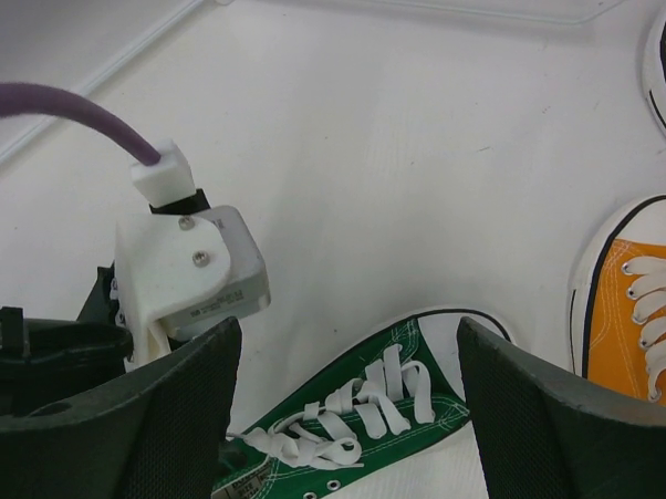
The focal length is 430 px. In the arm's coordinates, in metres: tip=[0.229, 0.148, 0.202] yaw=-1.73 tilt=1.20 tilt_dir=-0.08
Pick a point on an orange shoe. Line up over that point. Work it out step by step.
Orange shoe: pixel (653, 300)
Where the gripper would land: (392, 367)
Error right in the image ≈ 0.164 m
Error up in the image ≈ 0.037 m
Image right, in the arm's axes = (cos(yaw), sin(yaw)) = (cos(-1.73), sin(-1.73)) = (-0.159, -0.987)
Image up, in the arm's axes = (-sin(yaw), cos(yaw)) = (0.987, -0.159)
Move = error right × image right + error up × image up = 0.164 × (-0.159, -0.987) + 0.037 × (0.987, -0.159) = (0.010, -0.168) m
Goal = tip + move = (0.229, 0.148) + (0.010, -0.168) = (0.239, -0.020) m
Length of the move = √(0.010² + (-0.168)²) = 0.168 m
Lined up to begin with (within 0.02 m)? 0.168 ≥ 0.02, so no
